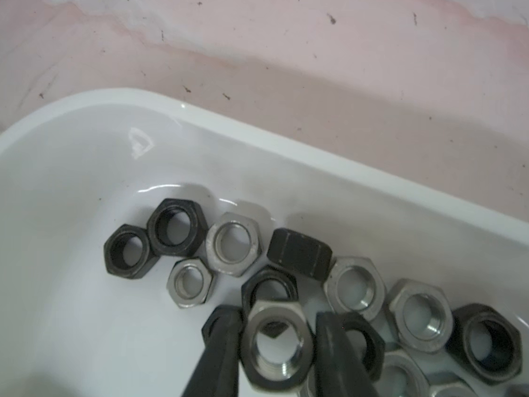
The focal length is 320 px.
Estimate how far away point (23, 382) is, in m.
0.134
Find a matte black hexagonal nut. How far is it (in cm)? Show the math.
Position in the image: (125, 269)
Endpoints: (116, 229), (139, 278)
Span in the image = √((139 - 116)² + (278 - 229)²) = 54 px
Actual span ≈ 2.3 cm
Distance from the camera = focal length × actual span / span in the image = 320 × 2.3 / 54 = 13.6 cm
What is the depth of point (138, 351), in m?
0.138
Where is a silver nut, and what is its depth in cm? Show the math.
Position in the image: (345, 265)
Endpoints: (327, 279), (385, 293)
Span in the image = √((385 - 327)² + (293 - 279)²) = 60 px
Actual span ≈ 2.5 cm
Distance from the camera = focal length × actual span / span in the image = 320 × 2.5 / 60 = 13.3 cm
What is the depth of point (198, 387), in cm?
6.7
